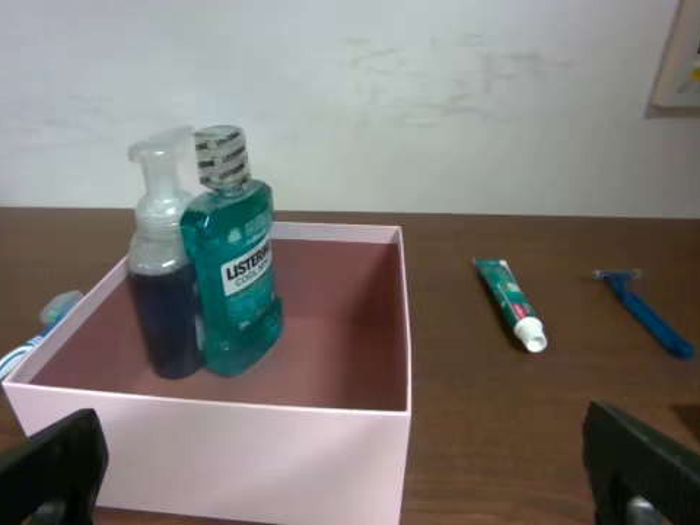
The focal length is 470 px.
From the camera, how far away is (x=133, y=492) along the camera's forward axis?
24.8 centimetres

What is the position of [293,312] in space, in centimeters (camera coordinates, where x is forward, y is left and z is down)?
(41.7, 5.0, 4.4)

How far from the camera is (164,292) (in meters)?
0.309

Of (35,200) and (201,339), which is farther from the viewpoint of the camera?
(35,200)

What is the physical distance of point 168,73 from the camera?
54.9cm

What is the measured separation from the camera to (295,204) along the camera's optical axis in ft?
2.074

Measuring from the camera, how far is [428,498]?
273 mm

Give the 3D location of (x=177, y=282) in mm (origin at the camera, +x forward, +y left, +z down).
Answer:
(308, 114, 13)

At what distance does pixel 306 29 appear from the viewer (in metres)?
0.525

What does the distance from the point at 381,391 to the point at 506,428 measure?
8.7 centimetres

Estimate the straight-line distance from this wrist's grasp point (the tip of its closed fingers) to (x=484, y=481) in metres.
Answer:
0.226

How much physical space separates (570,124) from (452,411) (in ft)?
1.336

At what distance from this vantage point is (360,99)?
0.561 meters

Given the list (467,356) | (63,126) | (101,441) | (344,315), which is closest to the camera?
(101,441)

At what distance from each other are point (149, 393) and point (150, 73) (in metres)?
0.394

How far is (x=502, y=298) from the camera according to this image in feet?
1.391

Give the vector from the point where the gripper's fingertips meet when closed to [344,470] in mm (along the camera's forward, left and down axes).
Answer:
(129, -1, 64)

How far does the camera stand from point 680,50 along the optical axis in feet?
1.695

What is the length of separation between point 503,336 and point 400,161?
0.279 m

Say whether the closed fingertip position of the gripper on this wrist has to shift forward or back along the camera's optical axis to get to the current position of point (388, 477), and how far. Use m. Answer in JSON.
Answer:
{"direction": "forward", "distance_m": 0.131}

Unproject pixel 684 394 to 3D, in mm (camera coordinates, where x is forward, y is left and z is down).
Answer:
(349, -242, 95)

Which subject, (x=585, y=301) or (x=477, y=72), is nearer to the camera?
(x=585, y=301)

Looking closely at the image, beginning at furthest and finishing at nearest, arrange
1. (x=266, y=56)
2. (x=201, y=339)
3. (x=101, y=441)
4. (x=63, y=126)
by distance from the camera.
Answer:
(x=63, y=126) > (x=266, y=56) > (x=201, y=339) > (x=101, y=441)

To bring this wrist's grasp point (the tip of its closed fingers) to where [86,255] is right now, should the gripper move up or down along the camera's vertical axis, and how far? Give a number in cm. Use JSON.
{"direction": "up", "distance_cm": 4.2}

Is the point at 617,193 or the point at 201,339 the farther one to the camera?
the point at 617,193

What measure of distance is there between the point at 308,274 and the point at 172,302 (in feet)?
0.389

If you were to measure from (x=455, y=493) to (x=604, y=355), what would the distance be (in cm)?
18.9
